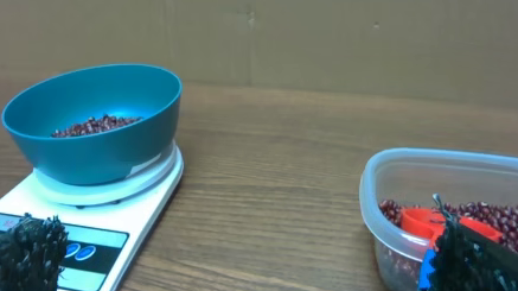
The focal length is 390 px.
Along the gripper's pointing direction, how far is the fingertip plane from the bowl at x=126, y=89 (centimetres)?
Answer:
34.7 cm in the pointing direction.
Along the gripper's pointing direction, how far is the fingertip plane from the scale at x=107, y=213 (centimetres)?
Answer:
19.6 cm in the pointing direction.
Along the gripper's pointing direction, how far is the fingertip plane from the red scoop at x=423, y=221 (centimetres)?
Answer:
14.6 cm in the pointing direction.
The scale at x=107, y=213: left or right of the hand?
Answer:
Going by the photo, left.
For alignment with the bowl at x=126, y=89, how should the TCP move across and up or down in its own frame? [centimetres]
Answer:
The alignment correction needed for the bowl at x=126, y=89 in the end effector's frame is 15.2 cm left and 10.6 cm down.
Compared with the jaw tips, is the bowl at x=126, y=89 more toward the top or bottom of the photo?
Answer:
The bowl at x=126, y=89 is nearer the top of the photo than the jaw tips.
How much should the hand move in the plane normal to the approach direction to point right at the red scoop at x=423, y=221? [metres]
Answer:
Move the gripper 0.123 m right and 0.124 m down.
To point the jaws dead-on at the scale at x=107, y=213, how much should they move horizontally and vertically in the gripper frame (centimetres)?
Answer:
Aligning the claw with the scale at x=107, y=213 in the tool frame takes 13.1 cm left and 16.2 cm down.
